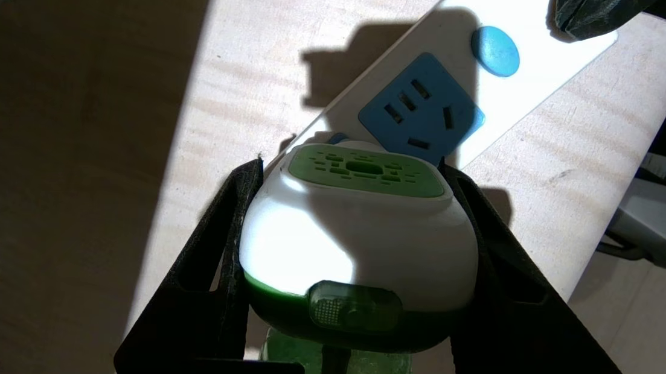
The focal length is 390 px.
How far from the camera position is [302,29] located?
0.565 feet

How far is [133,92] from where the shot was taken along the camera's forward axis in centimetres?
18.5

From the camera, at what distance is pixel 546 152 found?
174 mm

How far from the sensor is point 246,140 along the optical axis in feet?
0.604

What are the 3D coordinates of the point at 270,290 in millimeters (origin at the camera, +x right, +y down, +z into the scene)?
(-13, 22, 81)

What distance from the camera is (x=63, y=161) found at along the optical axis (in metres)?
0.195

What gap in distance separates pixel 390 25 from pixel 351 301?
0.433ft

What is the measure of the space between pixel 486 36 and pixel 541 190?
0.077 meters

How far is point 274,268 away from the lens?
0.263ft

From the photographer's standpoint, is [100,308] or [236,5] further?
[100,308]

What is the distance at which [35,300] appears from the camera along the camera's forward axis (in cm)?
21.2

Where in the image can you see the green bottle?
(348, 370)

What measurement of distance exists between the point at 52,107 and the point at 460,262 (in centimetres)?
20.9

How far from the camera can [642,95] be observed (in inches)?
6.64

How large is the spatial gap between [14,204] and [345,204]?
0.213m

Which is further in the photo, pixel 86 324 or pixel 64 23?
pixel 86 324

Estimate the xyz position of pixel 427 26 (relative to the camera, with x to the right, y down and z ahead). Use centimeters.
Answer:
(3.3, -5.7, 14.0)

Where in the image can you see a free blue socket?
(417, 111)

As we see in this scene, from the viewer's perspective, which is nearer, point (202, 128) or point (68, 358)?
point (202, 128)
